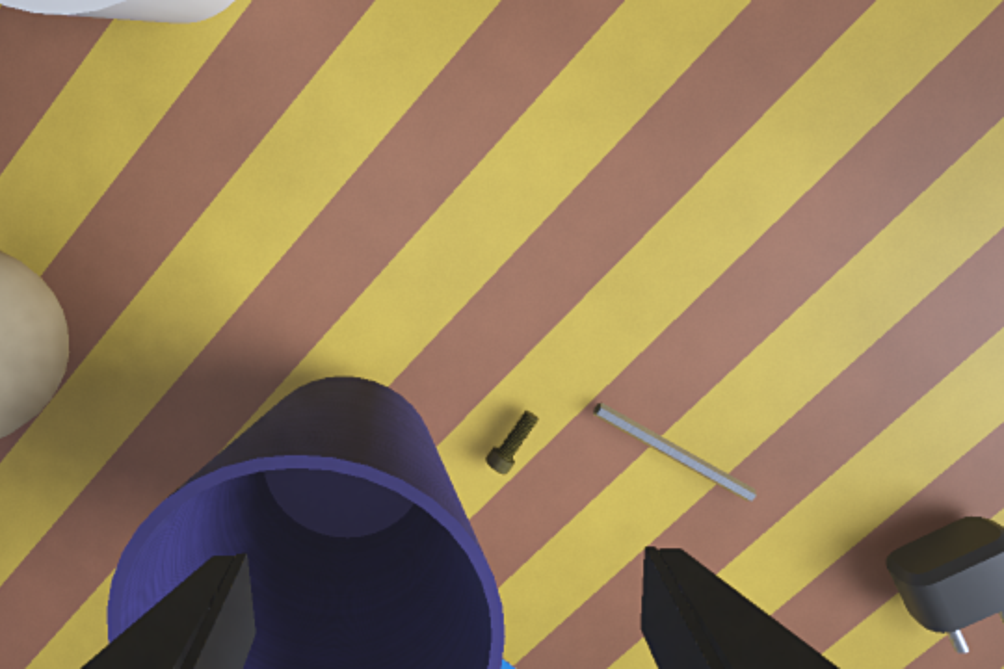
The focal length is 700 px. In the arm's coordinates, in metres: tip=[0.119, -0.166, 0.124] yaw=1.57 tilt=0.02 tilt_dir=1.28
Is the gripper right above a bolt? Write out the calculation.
Bolt: at (512, 443)
Going straight down, the gripper lands at: (439, 517)
Error right in the picture ≈ 0.027 m
Error up in the picture ≈ -0.021 m (as if seen from straight overhead; perspective puts the point's pixel above the landing spot)
Picture right, in the arm's axes = (cos(yaw), sin(yaw)) = (cos(1.57), sin(1.57)) = (0.001, 1.000)
Picture up, in the arm's axes = (-sin(yaw), cos(yaw)) = (-1.000, 0.001)
Move = error right × picture right + error up × picture up = 0.027 × (0.001, 1.000) + (-0.021) × (-1.000, 0.001) = (0.021, 0.027) m
New position = tip + move = (0.119, -0.166) + (0.021, 0.027) = (0.140, -0.139) m
Distance to move = √(0.021² + 0.027²) = 0.034 m
Lined up (within 0.02 m)? 0.034 ≥ 0.02, so no
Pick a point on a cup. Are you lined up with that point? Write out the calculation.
Cup: at (330, 539)
Going straight down, the gripper lands at: (439, 517)
Error right in the picture ≈ -0.038 m
Error up in the picture ≈ -0.057 m
Picture right, in the arm's axes = (cos(yaw), sin(yaw)) = (cos(1.57), sin(1.57)) = (0.001, 1.000)
Picture up, in the arm's axes = (-sin(yaw), cos(yaw)) = (-1.000, 0.001)
Move = error right × picture right + error up × picture up = -0.038 × (0.001, 1.000) + (-0.057) × (-1.000, 0.001) = (0.057, -0.038) m
New position = tip + move = (0.119, -0.166) + (0.057, -0.038) = (0.176, -0.204) m
Distance to move = √(0.057² + (-0.038)²) = 0.069 m
Lined up (within 0.02 m)? 0.069 ≥ 0.02, so no
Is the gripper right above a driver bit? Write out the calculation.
Driver bit: at (673, 452)
Going straight down, the gripper lands at: (439, 517)
Error right in the picture ≈ 0.084 m
Error up in the picture ≈ -0.028 m (as if seen from straight overhead; perspective puts the point's pixel above the landing spot)
Picture right, in the arm's axes = (cos(yaw), sin(yaw)) = (cos(1.57), sin(1.57)) = (0.001, 1.000)
Picture up, in the arm's axes = (-sin(yaw), cos(yaw)) = (-1.000, 0.001)
Move = error right × picture right + error up × picture up = 0.084 × (0.001, 1.000) + (-0.028) × (-1.000, 0.001) = (0.028, 0.084) m
New position = tip + move = (0.119, -0.166) + (0.028, 0.084) = (0.147, -0.082) m
Distance to move = √(0.028² + 0.084²) = 0.089 m
Lined up (within 0.02 m)? 0.089 ≥ 0.02, so no
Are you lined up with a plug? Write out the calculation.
Plug: at (952, 577)
Going straight down, the gripper lands at: (439, 517)
Error right in the picture ≈ 0.174 m
Error up in the picture ≈ -0.069 m
Picture right, in the arm's axes = (cos(yaw), sin(yaw)) = (cos(1.57), sin(1.57)) = (0.001, 1.000)
Picture up, in the arm's axes = (-sin(yaw), cos(yaw)) = (-1.000, 0.001)
Move = error right × picture right + error up × picture up = 0.174 × (0.001, 1.000) + (-0.069) × (-1.000, 0.001) = (0.069, 0.174) m
New position = tip + move = (0.119, -0.166) + (0.069, 0.174) = (0.188, 0.008) m
Distance to move = √(0.069² + 0.174²) = 0.187 m
Lined up (within 0.02 m)? 0.187 ≥ 0.02, so no
